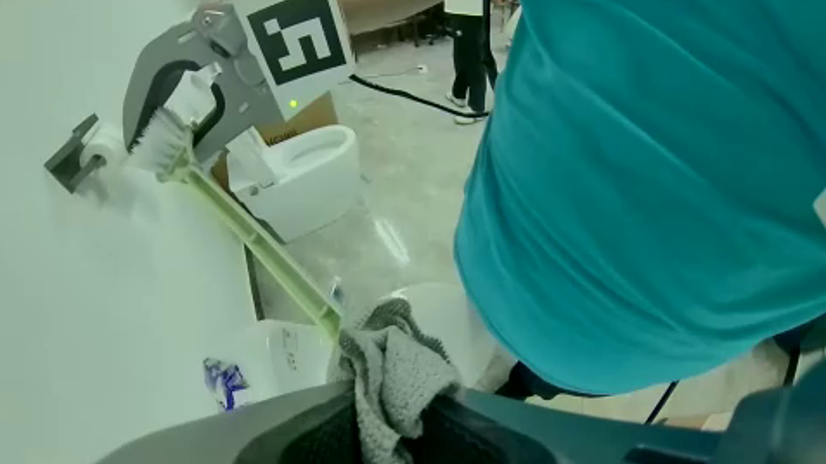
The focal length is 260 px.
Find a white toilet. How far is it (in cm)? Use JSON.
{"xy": [298, 186], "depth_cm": 124.6}
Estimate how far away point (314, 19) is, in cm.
13.2
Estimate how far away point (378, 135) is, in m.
1.93
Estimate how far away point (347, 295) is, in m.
1.32
